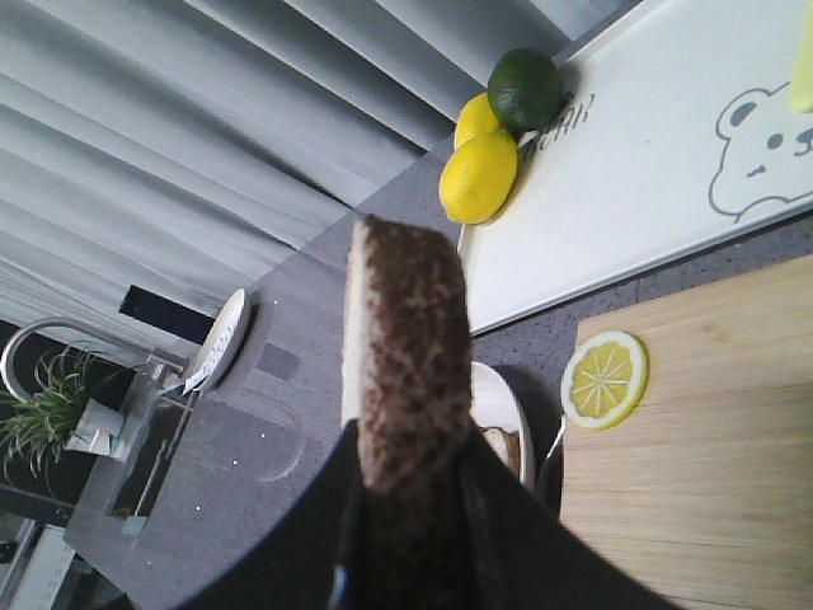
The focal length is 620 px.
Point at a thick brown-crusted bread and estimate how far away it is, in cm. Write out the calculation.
Pixel: (408, 343)
Edges: (361, 414), (468, 411)
Size in pixels = √((468 − 361)² + (414 − 411)²) = 107 px
True size ≈ 1.5 cm
Depth = focal length × true size / size in pixels = 620 × 1.5 / 107 = 8.7 cm
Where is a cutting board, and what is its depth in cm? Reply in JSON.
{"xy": [690, 494], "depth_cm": 27.9}
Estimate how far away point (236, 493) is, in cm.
83.7
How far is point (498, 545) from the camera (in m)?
0.071
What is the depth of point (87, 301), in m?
1.655
